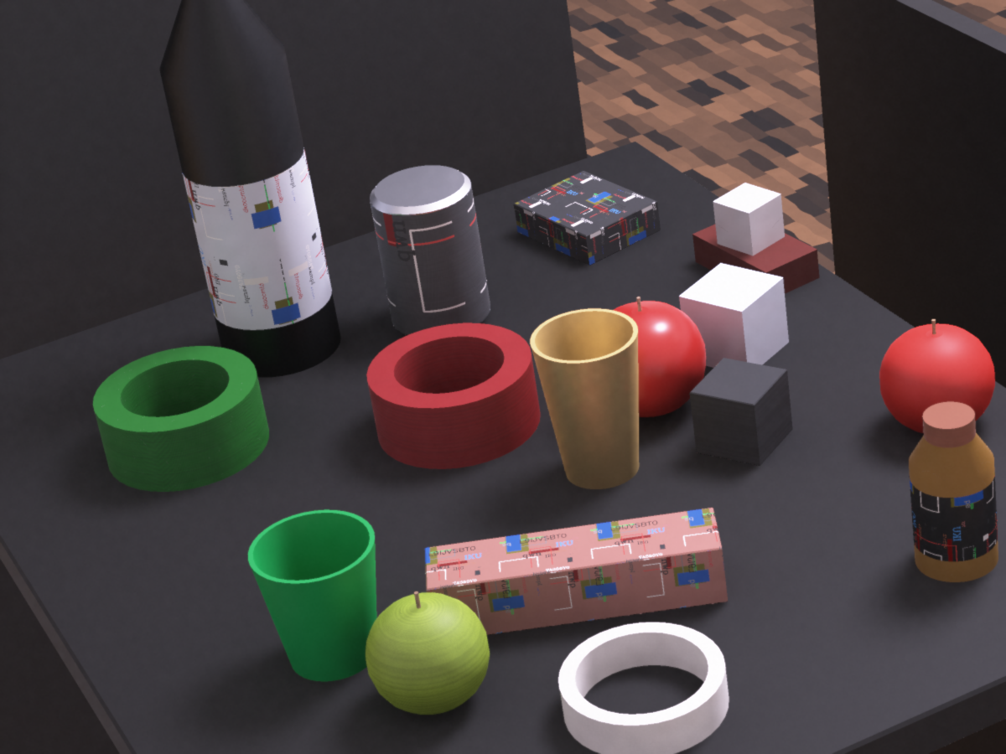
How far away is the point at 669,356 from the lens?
65.04 inches

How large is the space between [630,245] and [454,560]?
0.476m

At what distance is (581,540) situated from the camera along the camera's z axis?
1508 millimetres

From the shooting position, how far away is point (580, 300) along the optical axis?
1852 mm

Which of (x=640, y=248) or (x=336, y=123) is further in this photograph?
(x=336, y=123)

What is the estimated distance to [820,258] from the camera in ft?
12.482

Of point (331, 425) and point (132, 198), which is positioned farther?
point (132, 198)

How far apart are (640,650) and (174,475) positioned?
1.297 feet

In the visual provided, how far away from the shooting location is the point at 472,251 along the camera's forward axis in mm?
1809

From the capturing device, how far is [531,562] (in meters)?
1.495

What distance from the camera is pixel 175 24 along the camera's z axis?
171.5 cm

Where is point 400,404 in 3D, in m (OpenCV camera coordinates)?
(-0.068, 0.018, 1.661)

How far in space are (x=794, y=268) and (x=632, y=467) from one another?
0.263 m

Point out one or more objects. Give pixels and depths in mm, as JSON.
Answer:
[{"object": "can", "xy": [430, 248], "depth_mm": 1787}, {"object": "box", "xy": [583, 571], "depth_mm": 1485}]

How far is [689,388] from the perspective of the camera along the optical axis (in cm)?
166.9

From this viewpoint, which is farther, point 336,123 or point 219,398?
point 336,123

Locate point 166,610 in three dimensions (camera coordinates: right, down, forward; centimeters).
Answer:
(-21.2, 14.7, 157.5)

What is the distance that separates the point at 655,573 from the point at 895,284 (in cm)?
73.4
